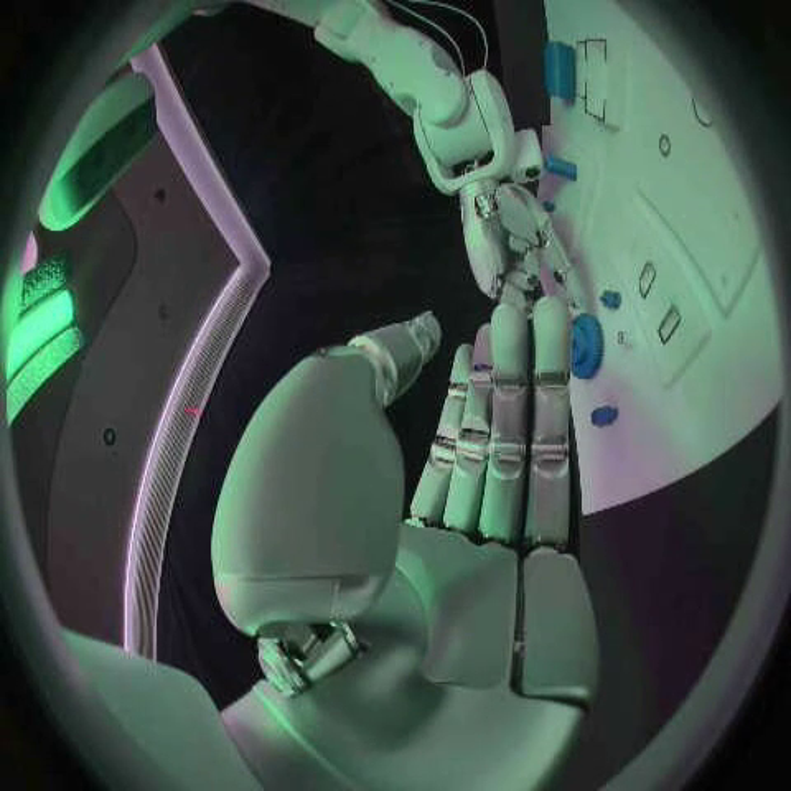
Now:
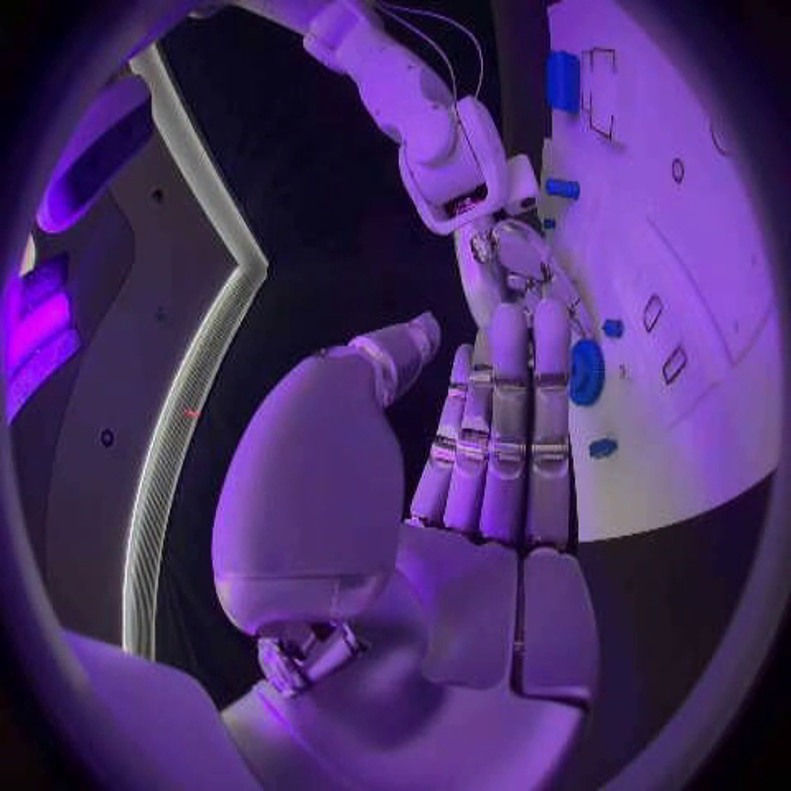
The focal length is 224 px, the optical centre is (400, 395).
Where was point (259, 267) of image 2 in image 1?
[261, 267]
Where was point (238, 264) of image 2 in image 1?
[240, 263]
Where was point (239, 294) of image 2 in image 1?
[241, 293]
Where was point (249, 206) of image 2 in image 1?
[251, 207]
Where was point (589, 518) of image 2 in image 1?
[592, 488]
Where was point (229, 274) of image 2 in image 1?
[232, 273]
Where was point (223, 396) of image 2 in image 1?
[225, 394]
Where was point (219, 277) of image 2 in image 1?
[222, 276]
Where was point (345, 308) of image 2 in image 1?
[347, 305]
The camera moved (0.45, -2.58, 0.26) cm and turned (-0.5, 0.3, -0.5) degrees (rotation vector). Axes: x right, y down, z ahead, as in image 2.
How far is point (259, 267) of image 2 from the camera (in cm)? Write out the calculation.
Same point in image 1: (261, 267)
Lens distortion: too large to triangulate
Estimated depth ≈ 126.3 cm
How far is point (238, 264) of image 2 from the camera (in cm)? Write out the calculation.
Same point in image 1: (240, 263)
Lens distortion: too large to triangulate
Estimated depth ≈ 114.5 cm
